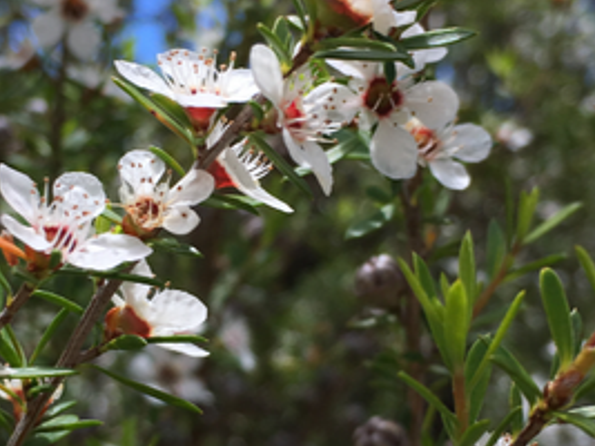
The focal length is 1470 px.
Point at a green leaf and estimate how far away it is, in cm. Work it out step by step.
Location: (150, 391)
Opposite edges: (92, 366), (201, 411)
Span in the image = sqrt((201 - 92)**2 + (411 - 366)**2) = 118 px
Real span ~ 1.1 cm
Distance from the camera = focal length * real span / span in the image = 1470 * 1.1 / 118 = 13.7 cm
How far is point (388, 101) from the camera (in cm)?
16.0
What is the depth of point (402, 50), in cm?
14.0
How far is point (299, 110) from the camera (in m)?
0.140
